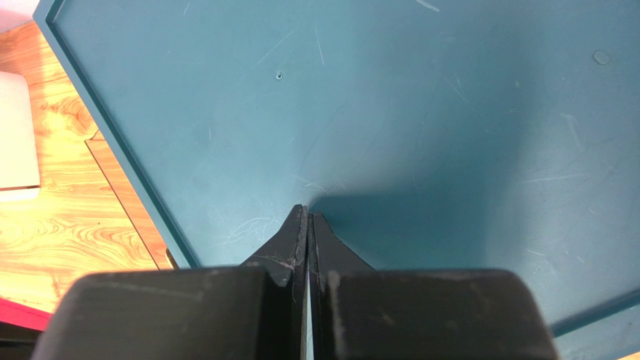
depth of the spot at pixel (503,215): 13 centimeters
the spot at pixel (594,284) observed depth: 12 centimeters
the spot at pixel (527,106) z-depth: 12 centimeters
camera-nearest of the spot at pixel (30,201) and the spot at pixel (114,206): the spot at pixel (114,206)
